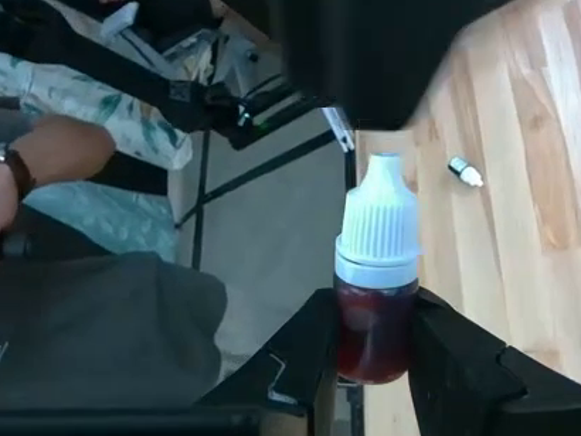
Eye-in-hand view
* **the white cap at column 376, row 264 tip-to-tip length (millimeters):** 26
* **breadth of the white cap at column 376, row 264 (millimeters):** 14
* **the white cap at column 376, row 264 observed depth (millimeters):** 89
